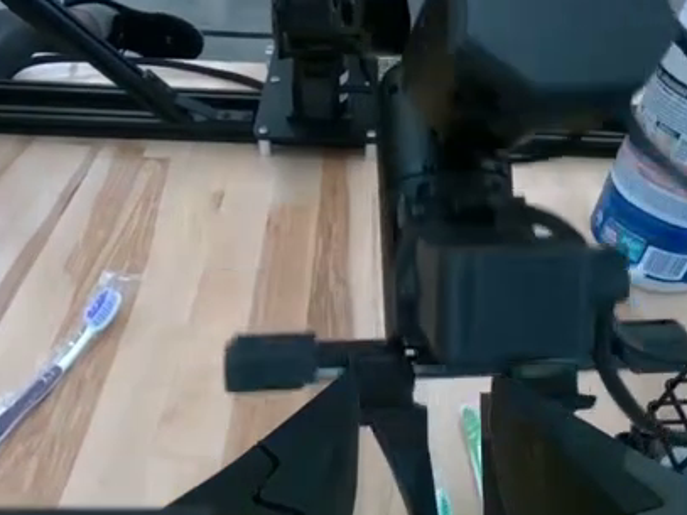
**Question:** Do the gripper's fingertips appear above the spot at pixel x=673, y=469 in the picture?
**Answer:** Yes.

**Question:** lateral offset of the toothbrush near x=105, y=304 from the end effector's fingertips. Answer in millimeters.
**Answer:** Looks like 202 millimeters left.

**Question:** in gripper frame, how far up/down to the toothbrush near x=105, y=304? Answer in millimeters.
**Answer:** It's 80 millimeters down.

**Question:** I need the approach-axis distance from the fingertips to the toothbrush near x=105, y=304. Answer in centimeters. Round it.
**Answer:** 27 centimeters or so.

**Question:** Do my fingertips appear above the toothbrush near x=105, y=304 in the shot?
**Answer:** No.

